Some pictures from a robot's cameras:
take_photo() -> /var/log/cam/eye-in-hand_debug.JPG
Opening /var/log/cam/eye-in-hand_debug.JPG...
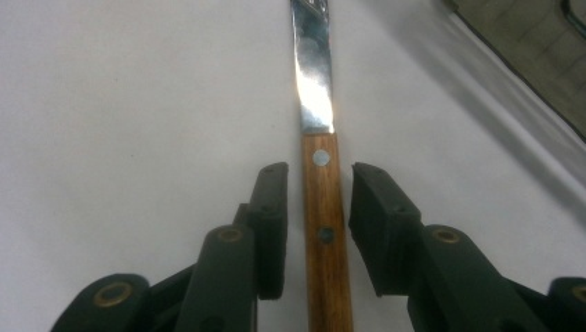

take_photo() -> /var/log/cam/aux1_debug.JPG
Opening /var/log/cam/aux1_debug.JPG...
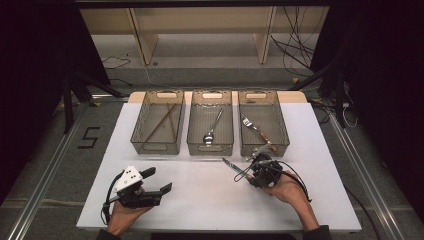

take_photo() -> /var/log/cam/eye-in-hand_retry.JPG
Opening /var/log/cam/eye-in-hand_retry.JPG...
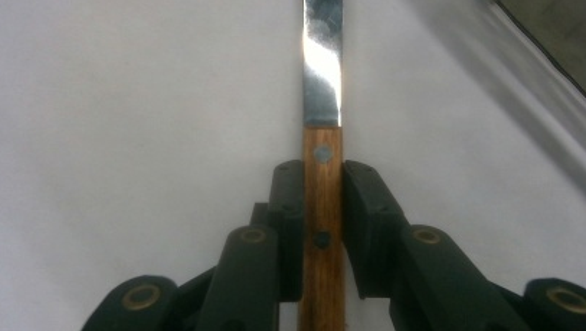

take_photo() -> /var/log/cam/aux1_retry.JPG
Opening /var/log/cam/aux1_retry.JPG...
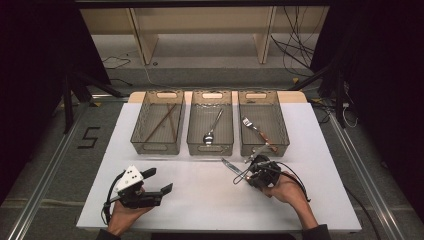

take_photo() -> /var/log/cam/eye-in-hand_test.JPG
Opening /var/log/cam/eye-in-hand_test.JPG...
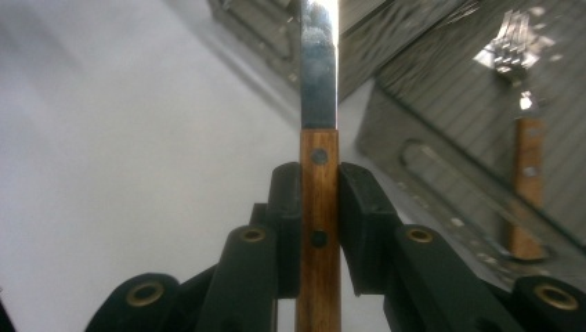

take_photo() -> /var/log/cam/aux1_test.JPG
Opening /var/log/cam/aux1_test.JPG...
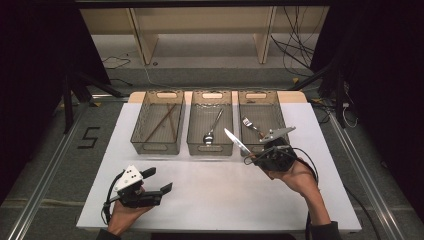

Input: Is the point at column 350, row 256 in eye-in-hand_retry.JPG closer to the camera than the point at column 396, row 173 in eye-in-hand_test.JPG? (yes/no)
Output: yes
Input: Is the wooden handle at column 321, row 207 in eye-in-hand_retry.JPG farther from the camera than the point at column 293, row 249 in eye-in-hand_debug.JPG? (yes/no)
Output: no
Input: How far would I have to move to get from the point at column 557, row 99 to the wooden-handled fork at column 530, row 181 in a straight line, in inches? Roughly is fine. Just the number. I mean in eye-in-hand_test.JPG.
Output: 3
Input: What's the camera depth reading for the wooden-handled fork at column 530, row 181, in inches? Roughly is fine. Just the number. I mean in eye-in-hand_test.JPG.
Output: 8
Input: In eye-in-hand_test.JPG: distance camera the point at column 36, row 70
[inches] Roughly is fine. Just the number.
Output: 10
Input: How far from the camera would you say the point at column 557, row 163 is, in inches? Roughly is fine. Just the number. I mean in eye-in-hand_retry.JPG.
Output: 4
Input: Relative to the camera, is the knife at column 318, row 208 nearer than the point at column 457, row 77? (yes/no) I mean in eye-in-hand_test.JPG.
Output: yes
